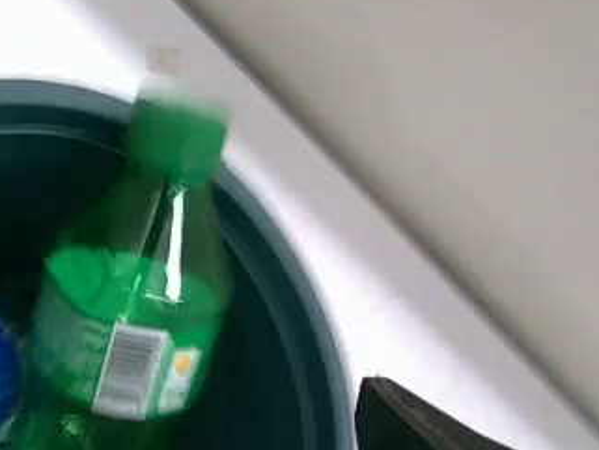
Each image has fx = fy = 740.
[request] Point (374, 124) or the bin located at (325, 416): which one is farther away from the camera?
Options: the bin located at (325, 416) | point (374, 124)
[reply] point (374, 124)
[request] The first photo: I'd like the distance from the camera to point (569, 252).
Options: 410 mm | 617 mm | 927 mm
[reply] 617 mm
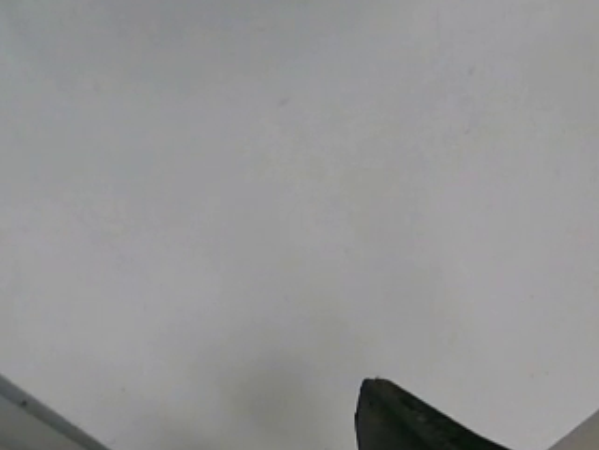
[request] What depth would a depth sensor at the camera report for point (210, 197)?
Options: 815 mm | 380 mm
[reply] 380 mm
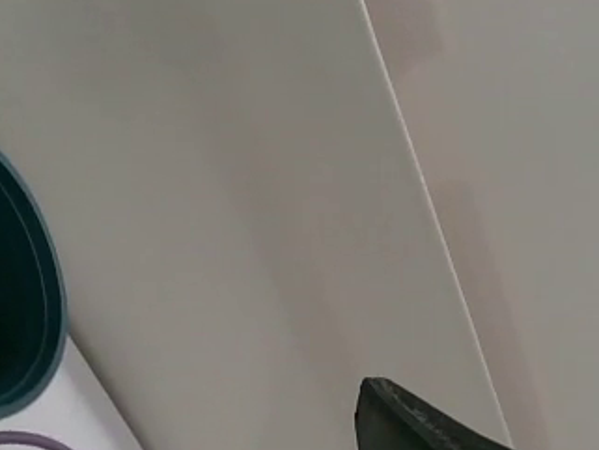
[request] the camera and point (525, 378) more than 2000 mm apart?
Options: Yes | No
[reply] No
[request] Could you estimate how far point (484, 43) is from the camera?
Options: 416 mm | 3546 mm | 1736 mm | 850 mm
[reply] 850 mm
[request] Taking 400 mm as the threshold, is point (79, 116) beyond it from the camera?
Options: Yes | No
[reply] Yes
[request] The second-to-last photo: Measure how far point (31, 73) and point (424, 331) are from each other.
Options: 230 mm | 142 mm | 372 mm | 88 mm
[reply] 372 mm
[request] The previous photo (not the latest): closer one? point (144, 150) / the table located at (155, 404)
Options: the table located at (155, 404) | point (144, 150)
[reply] point (144, 150)
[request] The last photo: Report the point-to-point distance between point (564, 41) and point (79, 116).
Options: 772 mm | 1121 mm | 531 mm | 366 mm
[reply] 531 mm
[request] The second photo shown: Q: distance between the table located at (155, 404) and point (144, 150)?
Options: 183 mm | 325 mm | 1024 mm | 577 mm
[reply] 183 mm
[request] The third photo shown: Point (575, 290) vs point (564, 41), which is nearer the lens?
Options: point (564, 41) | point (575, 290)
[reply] point (564, 41)
